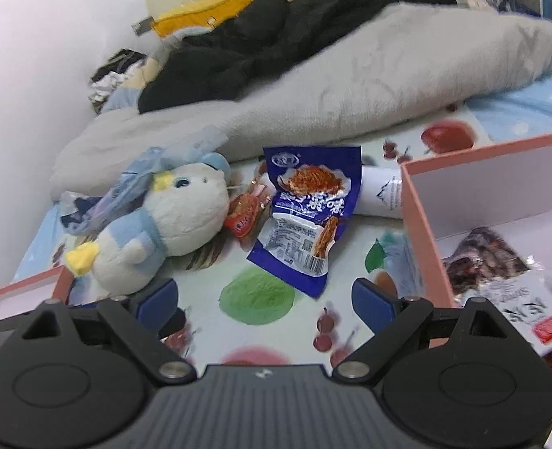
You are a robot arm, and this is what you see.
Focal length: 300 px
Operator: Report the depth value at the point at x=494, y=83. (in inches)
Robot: ~16.0 in
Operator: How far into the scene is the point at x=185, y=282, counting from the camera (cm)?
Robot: ~39.7 cm
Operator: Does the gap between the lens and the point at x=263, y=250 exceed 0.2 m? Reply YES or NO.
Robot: YES
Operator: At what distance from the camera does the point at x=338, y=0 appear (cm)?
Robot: ~59.2 cm
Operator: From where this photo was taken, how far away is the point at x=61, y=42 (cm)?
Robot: ~120.2 cm
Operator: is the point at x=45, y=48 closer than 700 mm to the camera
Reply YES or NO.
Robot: NO
